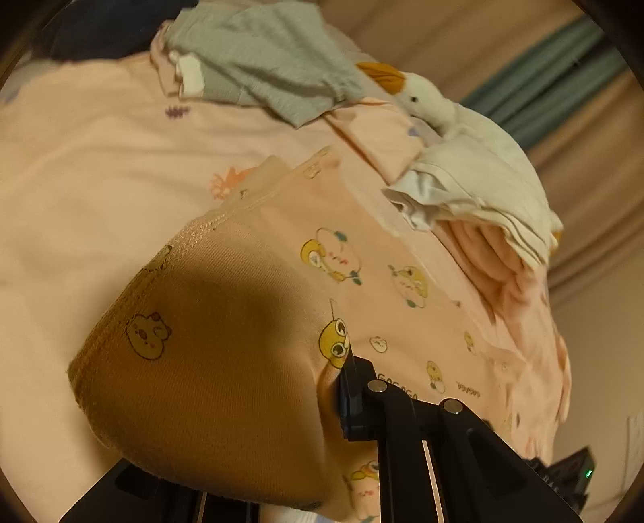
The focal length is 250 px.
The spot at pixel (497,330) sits 32.3 cm from the camera.
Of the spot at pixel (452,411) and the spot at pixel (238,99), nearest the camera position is the spot at pixel (452,411).
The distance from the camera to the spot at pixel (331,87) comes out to 24.9 cm.
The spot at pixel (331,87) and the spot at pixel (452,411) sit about 33.9 cm from each other.
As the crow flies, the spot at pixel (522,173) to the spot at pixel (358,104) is 52.0 cm.
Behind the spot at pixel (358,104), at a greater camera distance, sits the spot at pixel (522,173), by 17.2 cm.
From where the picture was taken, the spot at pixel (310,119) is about 26.4 cm away.
